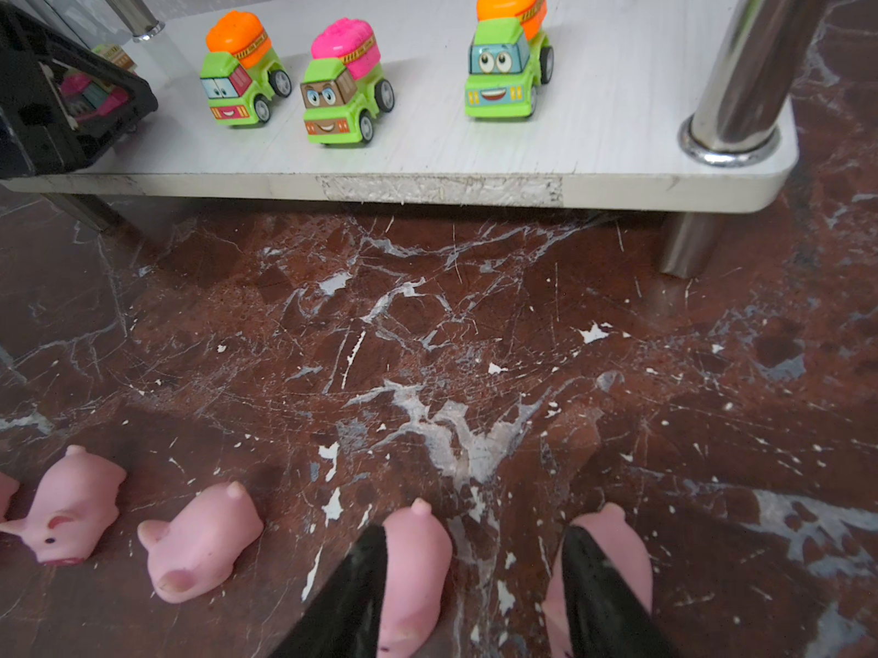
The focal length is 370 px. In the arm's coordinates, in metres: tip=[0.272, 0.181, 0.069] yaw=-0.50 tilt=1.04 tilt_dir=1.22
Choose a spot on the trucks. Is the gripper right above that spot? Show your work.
Trucks: pixel (245, 72)
Spot straight below the gripper: (503, 555)
Error right in the image ≈ -0.113 m
Error up in the image ≈ 0.208 m
Image right, in the arm's axes = (cos(yaw), sin(yaw)) = (cos(-0.50), sin(-0.50)) = (0.878, -0.479)
Image up, in the arm's axes = (-sin(yaw), cos(yaw)) = (0.479, 0.878)
Move = error right × image right + error up × image up = -0.113 × (0.878, -0.479) + 0.208 × (0.479, 0.878) = (0.000, 0.237) m
New position = tip + move = (0.272, 0.181) + (0.000, 0.237) = (0.272, 0.418) m
Length of the move = √(0.000² + 0.237²) = 0.237 m
Lined up (within 0.02 m)? 0.237 ≥ 0.02, so no
